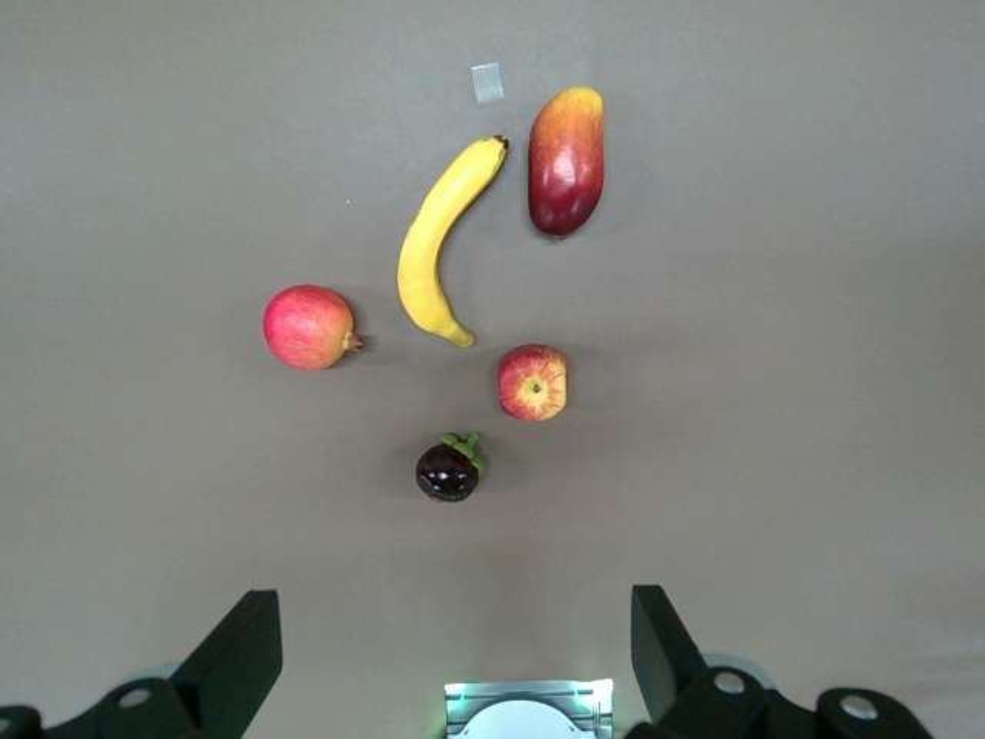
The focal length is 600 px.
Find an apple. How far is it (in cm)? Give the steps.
Pixel: (531, 368)
Edges: (532, 344), (532, 419)
Apparent size = 419 - 344 = 75 px
Physical size: about 6.8 cm
Distance from the camera = focal length * physical size / apparent size = 600 * 6.8 / 75 = 54.4 cm
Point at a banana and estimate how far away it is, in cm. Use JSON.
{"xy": [480, 160], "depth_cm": 50.2}
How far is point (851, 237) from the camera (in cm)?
54.7
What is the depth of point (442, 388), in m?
0.598
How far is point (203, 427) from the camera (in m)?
0.614
